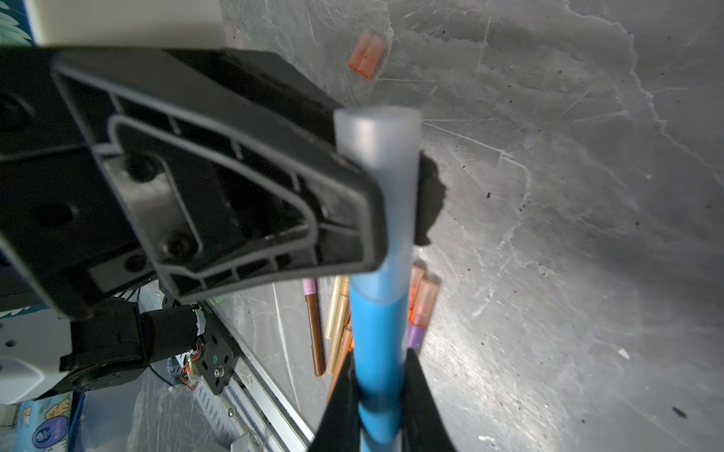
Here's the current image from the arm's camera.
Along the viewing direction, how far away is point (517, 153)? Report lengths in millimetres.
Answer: The camera is 202 mm from point (517, 153).
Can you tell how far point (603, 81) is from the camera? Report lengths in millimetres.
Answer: Close to 180 mm.
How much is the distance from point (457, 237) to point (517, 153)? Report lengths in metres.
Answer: I'd say 0.078 m.
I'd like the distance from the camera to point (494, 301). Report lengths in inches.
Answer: I'd estimate 7.9 in.
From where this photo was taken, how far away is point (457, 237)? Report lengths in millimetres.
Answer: Somewhere near 219 mm.
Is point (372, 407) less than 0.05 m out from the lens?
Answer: no
